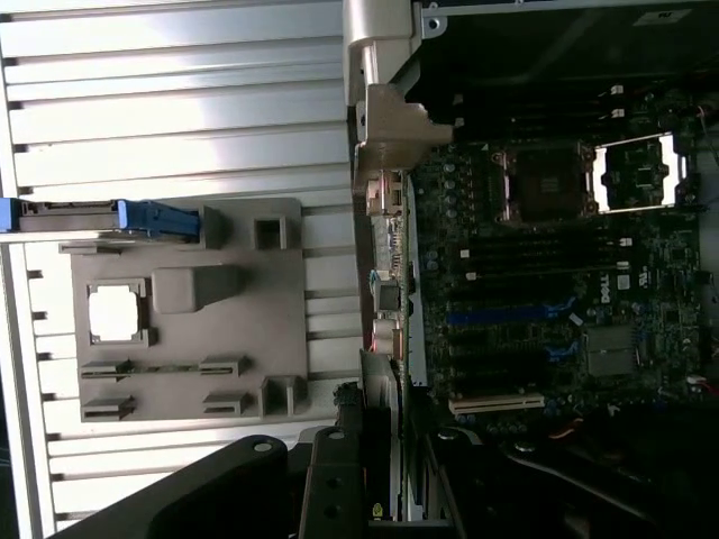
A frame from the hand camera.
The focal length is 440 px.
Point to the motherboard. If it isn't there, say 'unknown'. [562, 280]
